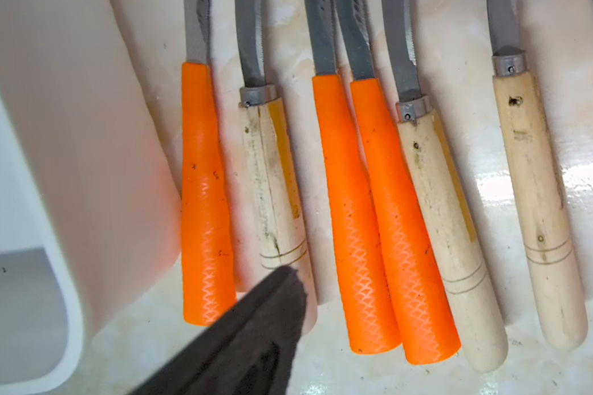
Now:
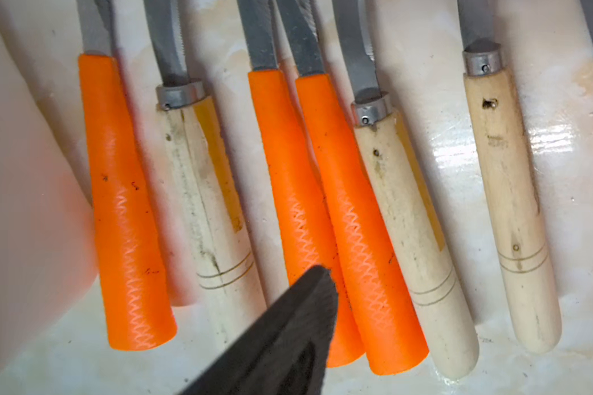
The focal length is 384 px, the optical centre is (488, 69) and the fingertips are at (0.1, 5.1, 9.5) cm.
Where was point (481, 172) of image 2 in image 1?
[508, 166]
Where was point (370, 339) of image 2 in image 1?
[406, 328]
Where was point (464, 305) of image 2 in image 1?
[494, 299]
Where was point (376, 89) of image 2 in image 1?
[417, 91]
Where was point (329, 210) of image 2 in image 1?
[374, 200]
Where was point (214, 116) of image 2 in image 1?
[282, 115]
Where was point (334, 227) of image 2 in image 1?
[378, 216]
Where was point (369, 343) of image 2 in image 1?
[405, 332]
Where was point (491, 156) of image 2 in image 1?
[516, 149]
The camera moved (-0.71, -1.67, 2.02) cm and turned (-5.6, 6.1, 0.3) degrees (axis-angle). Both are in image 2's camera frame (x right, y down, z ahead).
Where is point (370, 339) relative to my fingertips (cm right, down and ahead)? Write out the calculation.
Match in image 1: (406, 328)
Lens distortion: small
Without the rotation = (406, 328) rotated by (5.6, -6.1, -0.3) degrees = (370, 283)
Parallax in y = 283 - 339 = -56 px
Pixels from centre = 283 - 69 = 214 px
Depth = (focal length * move down - pixels from centre * move ahead) / parallax = (384 * (-1.67) - 214 * 2.02) / (-56) = (-641.28 - 432.28) / (-56) = -1073.56 / (-56) = 19.2 cm
Right of the camera: about -5.9 cm
Down from the camera: about 12.7 cm
Offset = (right, down, depth) - fingertips = (-5.9, 12.7, 19.2) - (0.1, 5.1, 9.5) = (-6.0, 7.6, 9.7) cm
If I closed now, would that point be between the fingertips? no
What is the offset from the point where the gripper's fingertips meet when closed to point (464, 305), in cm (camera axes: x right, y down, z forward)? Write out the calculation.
Match in image 1: (494, 299)
Lens distortion: small
Without the rotation = (494, 299) rotated by (5.6, -6.1, -0.3) degrees = (455, 251)
Parallax in y = 251 - 305 = -54 px
Pixels from centre = 251 - 69 = 182 px
Depth = (focal length * move down - pixels from centre * move ahead) / parallax = (384 * (-1.67) - 182 * 2.02) / (-54) = (-641.28 - 367.64) / (-54) = -1008.92 / (-54) = 18.7 cm
Right of the camera: about -1.2 cm
Down from the camera: about 10.8 cm
Offset = (right, down, depth) - fingertips = (-1.2, 10.8, 18.7) - (0.1, 5.1, 9.5) = (-1.3, 5.7, 9.2) cm
If I closed now, would that point be between the fingertips? no
